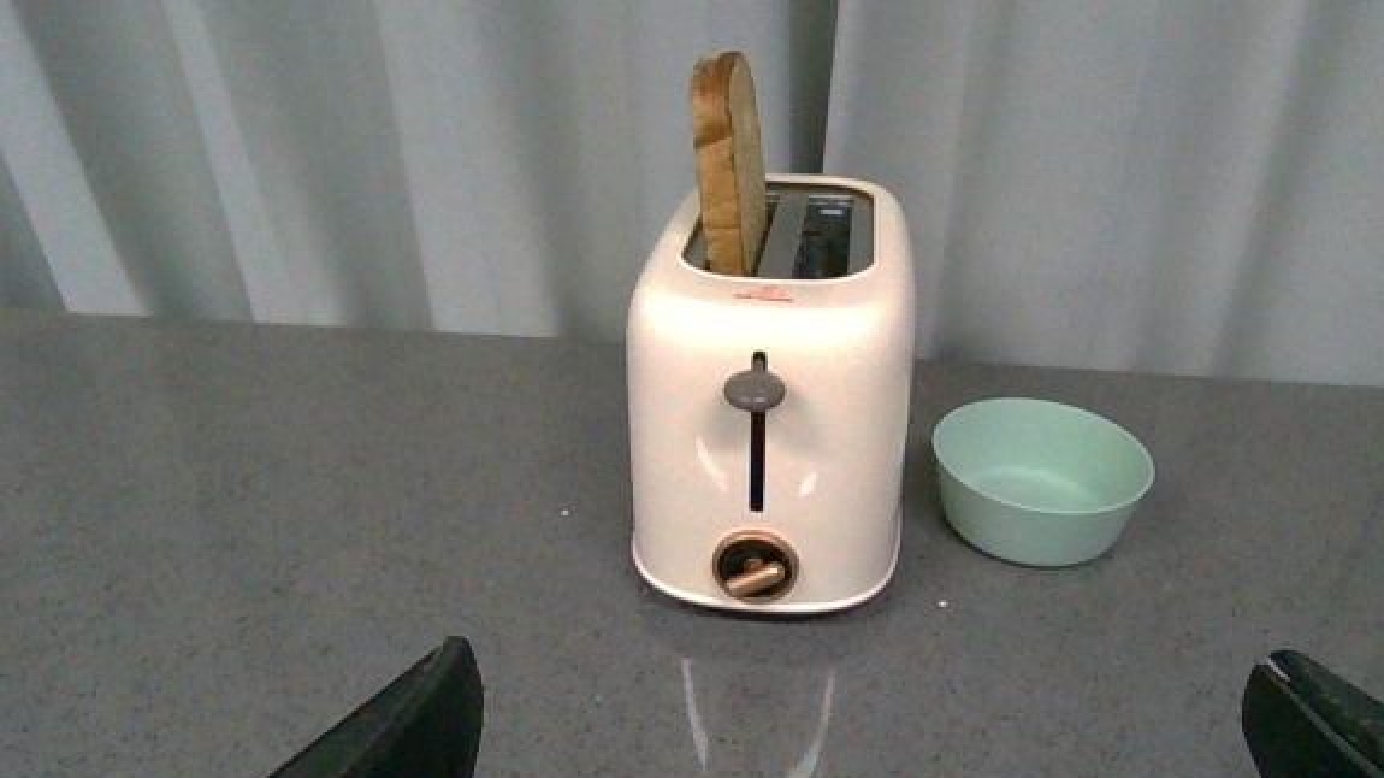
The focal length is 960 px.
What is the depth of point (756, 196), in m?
0.481
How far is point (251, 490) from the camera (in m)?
0.570
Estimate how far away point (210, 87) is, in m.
0.641
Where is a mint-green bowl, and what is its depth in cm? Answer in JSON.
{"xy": [1045, 480], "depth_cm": 58.2}
